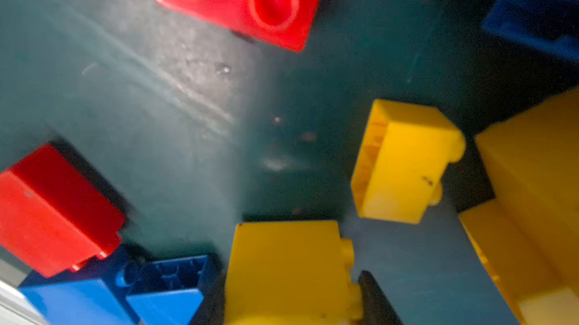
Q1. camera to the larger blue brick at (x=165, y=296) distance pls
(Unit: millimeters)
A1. 106 millimeters

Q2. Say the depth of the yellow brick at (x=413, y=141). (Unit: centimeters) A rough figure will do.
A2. 7 centimeters

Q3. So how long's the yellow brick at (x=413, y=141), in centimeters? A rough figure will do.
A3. 3 centimeters

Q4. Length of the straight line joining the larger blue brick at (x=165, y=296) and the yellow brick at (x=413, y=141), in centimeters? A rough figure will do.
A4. 11 centimeters

